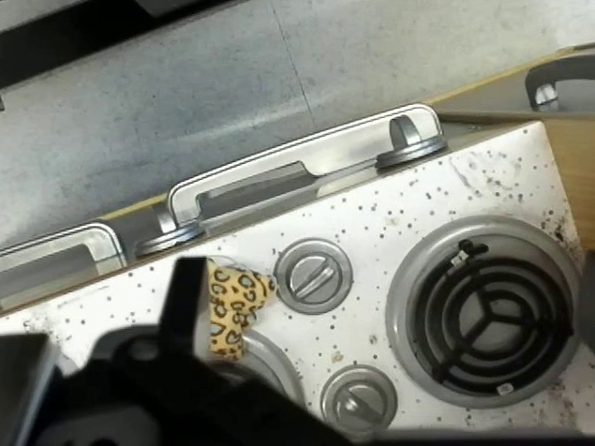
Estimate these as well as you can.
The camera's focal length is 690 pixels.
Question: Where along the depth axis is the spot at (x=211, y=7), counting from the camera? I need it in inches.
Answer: 36.1in.

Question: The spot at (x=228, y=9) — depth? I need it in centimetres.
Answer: 93.3cm.

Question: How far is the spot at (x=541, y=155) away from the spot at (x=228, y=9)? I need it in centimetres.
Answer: 62.6cm.

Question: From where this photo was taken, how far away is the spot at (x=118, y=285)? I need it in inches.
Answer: 18.1in.

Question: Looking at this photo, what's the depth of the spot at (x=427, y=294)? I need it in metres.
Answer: 0.418m.

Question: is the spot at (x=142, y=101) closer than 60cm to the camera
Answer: No.

